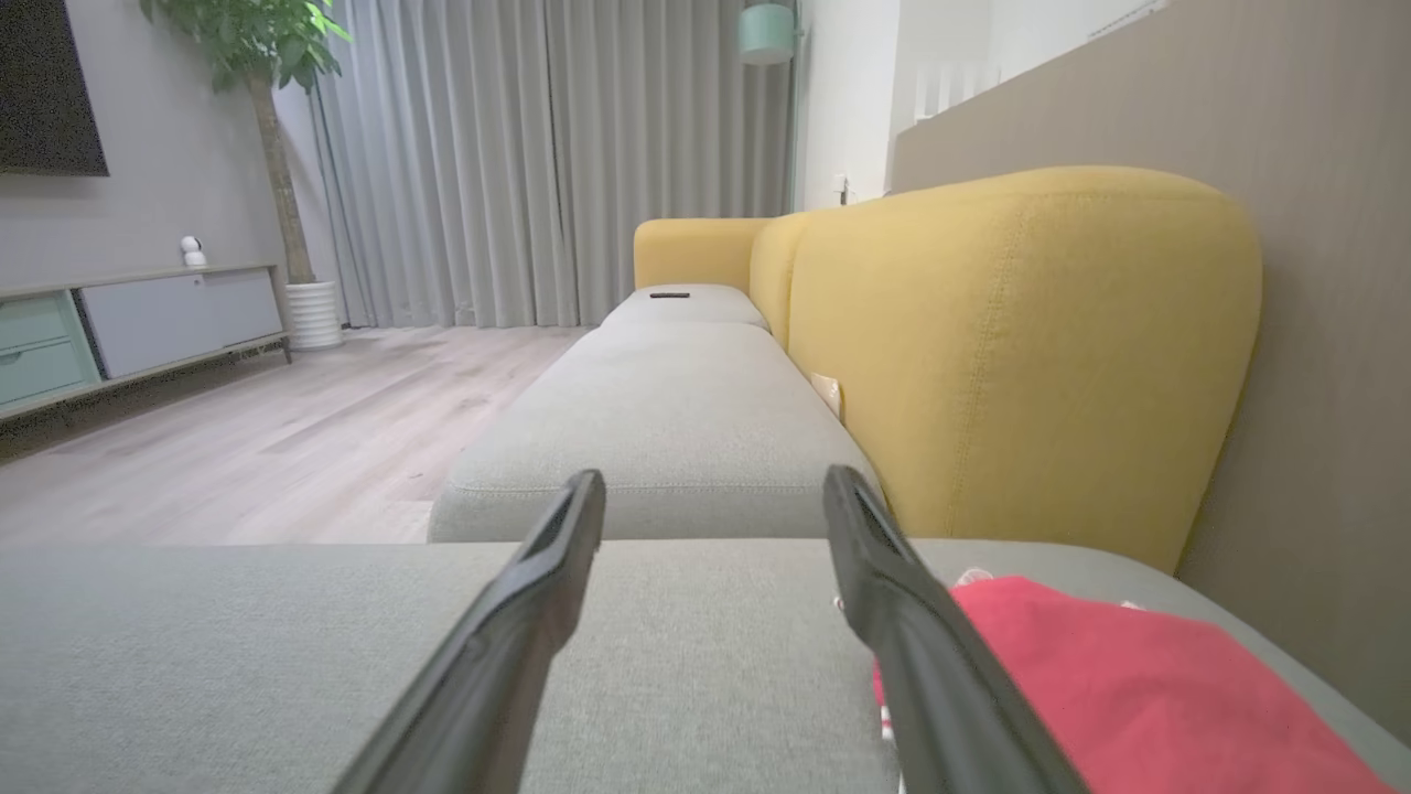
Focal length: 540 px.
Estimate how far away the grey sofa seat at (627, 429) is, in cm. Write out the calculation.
Real size ≈ 49.9 cm
Edges: (484, 432), (842, 427)
Apparent size = √((842 - 484)² + (432 - 427)²) = 358 px
Distance = focal length × real size / apparent size = 540 × 49.9 / 358 = 75.3 cm
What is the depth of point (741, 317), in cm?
173.3
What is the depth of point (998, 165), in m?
1.04
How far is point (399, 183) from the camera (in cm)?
342.6
